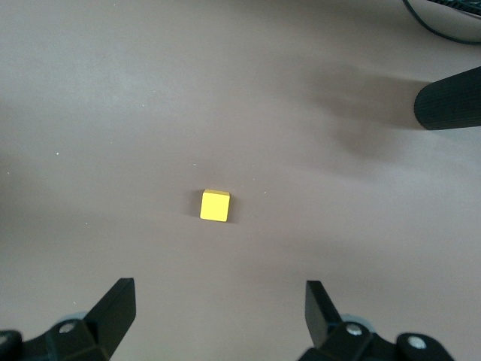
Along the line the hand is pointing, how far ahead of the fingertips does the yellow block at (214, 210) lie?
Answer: Around 375 millimeters to go.
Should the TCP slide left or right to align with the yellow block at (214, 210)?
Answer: That's left.
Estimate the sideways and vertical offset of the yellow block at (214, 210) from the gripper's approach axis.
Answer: Move 37 millimeters left and 37 millimeters down.
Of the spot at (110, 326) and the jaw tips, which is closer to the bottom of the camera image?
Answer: The spot at (110, 326) is nearer the bottom of the camera image than the jaw tips.
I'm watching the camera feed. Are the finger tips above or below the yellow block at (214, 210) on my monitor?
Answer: The finger tips appear below the yellow block at (214, 210) in the photo.
